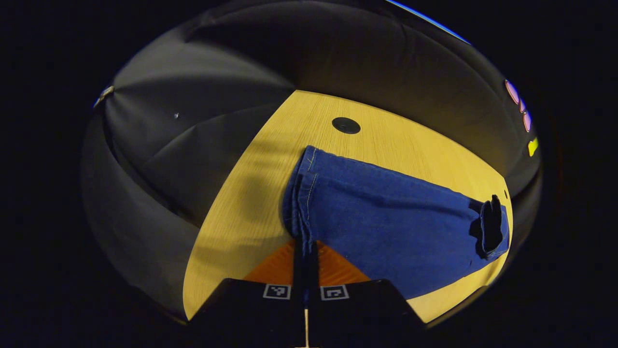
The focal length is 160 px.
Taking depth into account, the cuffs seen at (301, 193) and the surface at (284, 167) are 5 cm apart.
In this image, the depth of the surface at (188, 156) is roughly 27 cm.
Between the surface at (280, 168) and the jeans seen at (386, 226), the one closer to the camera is the jeans seen at (386, 226).
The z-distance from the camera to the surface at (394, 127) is 29 cm.
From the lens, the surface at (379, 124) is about 29 cm away.
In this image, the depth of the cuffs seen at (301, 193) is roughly 17 cm.
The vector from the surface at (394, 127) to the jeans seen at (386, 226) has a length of 26 cm.
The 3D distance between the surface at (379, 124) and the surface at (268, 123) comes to 23 cm.
